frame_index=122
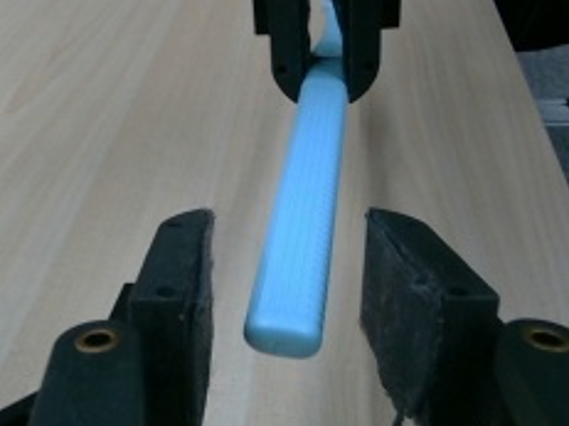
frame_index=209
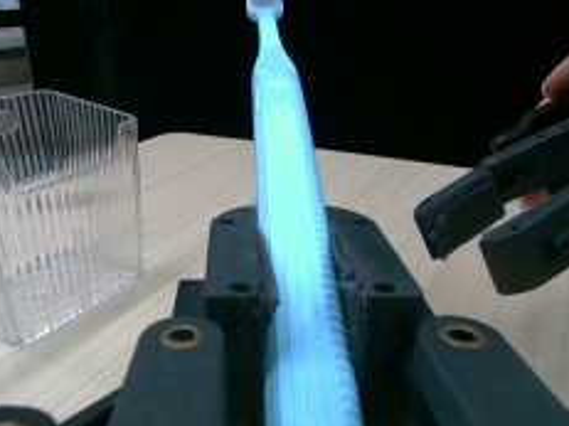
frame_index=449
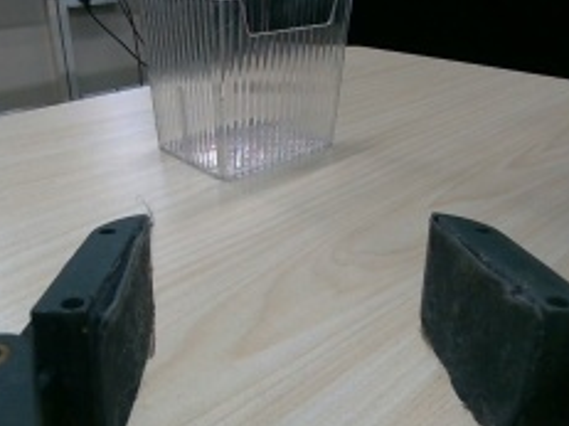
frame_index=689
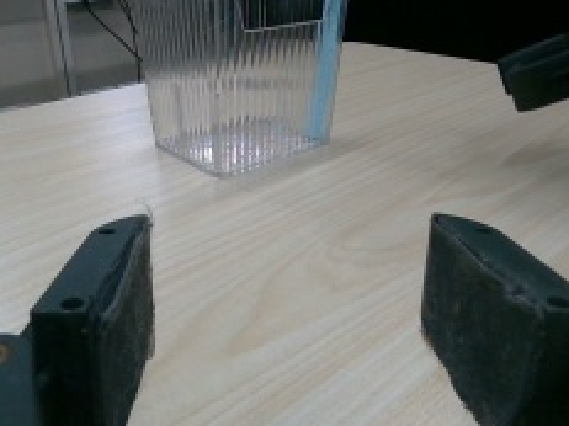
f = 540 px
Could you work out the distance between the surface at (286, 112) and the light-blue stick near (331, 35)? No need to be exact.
5 centimetres or so.

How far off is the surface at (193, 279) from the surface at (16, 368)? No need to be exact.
17 centimetres

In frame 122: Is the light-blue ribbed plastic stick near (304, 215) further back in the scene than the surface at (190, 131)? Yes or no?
no

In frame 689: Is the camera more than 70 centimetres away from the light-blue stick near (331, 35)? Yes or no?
no

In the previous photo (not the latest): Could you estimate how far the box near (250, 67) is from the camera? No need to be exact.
30 centimetres, roughly.

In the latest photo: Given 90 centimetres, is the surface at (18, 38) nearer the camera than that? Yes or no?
no

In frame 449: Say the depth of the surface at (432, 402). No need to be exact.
Around 18 centimetres.

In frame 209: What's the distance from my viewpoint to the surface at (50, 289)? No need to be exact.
I'd say 28 centimetres.

